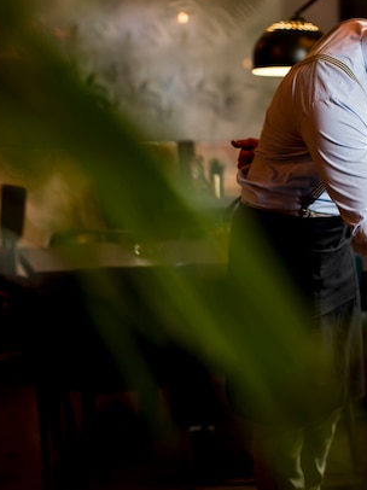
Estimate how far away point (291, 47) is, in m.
4.28
